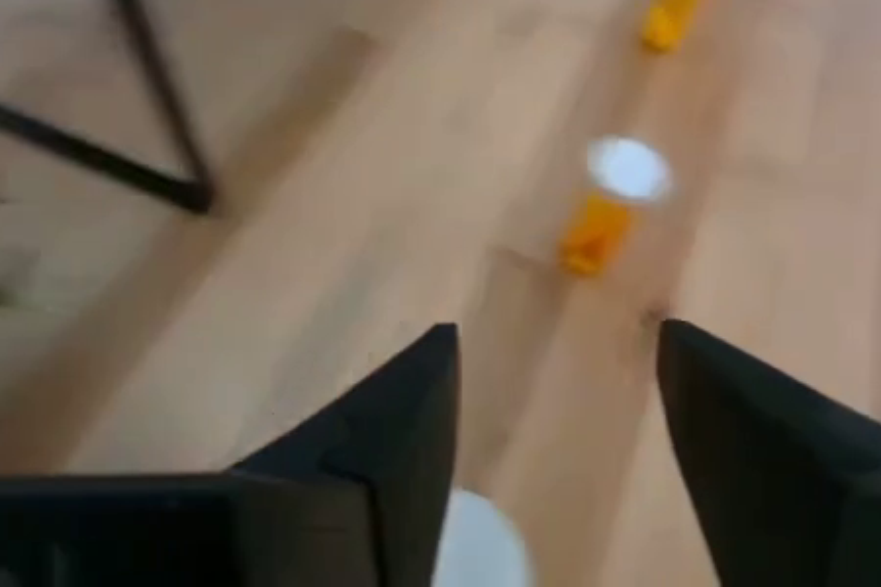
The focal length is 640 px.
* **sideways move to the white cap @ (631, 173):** Right 36 millimetres
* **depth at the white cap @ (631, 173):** 223 millimetres
